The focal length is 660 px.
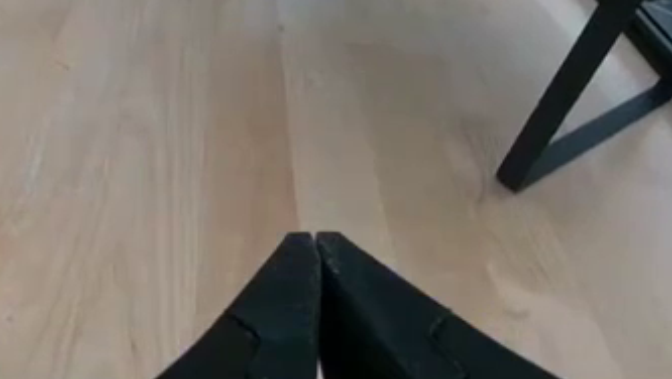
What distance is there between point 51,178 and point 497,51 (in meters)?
0.341

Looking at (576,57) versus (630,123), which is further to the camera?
(630,123)

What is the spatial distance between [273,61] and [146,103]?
3.80 inches

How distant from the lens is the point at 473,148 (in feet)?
1.326

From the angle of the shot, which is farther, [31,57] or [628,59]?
[628,59]

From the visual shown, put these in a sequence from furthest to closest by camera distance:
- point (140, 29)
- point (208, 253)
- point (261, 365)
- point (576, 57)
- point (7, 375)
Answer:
point (140, 29)
point (576, 57)
point (208, 253)
point (7, 375)
point (261, 365)

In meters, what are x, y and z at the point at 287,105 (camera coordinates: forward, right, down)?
(0.386, -0.030, -0.050)

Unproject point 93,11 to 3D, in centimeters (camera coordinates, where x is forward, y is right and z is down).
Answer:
(40.5, -15.9, -11.7)

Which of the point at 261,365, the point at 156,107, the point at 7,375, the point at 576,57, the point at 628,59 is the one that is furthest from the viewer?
the point at 628,59

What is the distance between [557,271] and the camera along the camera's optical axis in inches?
13.64

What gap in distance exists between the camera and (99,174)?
307mm

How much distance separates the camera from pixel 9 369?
22.9 centimetres

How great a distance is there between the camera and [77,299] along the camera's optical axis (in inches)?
10.11

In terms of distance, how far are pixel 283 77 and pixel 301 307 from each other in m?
0.341

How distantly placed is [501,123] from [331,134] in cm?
11.9

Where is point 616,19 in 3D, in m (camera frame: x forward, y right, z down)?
(0.306, 0.124, -0.077)

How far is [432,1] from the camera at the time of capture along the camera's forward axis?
0.535 m

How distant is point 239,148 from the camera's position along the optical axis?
0.348 m

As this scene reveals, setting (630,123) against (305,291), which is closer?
(305,291)

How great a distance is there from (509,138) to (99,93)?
24.9cm

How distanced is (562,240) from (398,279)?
0.298m

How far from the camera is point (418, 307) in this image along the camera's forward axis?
0.079m

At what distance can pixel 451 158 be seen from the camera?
15.37 inches
